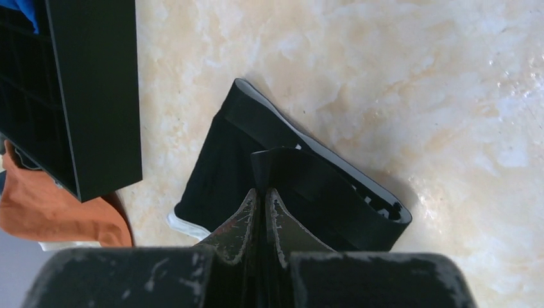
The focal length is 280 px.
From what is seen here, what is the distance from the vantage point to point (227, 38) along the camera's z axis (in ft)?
0.74

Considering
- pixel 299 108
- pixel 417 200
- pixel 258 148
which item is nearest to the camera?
pixel 417 200

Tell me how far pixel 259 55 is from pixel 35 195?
45.1 cm

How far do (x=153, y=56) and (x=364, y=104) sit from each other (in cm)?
22.3

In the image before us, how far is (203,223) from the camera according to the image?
295 millimetres

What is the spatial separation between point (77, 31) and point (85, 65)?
3.0 cm

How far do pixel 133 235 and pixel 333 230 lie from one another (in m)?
0.36

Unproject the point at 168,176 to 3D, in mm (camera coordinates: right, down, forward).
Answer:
(-124, 24, 330)

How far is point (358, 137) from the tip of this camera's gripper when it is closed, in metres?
0.08

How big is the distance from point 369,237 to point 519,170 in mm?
89

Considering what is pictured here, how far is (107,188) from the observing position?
0.33 meters

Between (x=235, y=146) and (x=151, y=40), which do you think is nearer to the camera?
(x=235, y=146)

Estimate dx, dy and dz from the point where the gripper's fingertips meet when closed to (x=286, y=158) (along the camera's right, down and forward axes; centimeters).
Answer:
(1.3, -1.9, 2.0)

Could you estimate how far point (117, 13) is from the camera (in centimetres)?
26.7

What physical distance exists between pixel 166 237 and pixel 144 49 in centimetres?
23.8

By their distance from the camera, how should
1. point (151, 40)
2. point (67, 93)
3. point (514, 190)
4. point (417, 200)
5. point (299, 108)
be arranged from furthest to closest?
point (151, 40), point (67, 93), point (299, 108), point (417, 200), point (514, 190)

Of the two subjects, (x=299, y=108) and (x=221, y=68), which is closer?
(x=299, y=108)

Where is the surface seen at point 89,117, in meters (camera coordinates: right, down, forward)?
(-0.187, -0.040, 0.281)

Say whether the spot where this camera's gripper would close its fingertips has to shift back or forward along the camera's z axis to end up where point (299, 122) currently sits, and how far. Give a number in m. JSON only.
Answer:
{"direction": "forward", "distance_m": 0.062}

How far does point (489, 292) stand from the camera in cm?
17.0

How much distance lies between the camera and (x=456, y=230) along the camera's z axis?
17.0 cm

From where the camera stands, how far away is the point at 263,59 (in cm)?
21.4

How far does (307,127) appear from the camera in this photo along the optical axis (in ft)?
0.69

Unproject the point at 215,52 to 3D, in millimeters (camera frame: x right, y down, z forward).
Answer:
(-49, -89, 239)

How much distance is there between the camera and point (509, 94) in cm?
13.9

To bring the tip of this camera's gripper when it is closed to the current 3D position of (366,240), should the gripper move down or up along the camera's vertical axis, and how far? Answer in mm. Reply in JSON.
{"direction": "down", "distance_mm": 35}
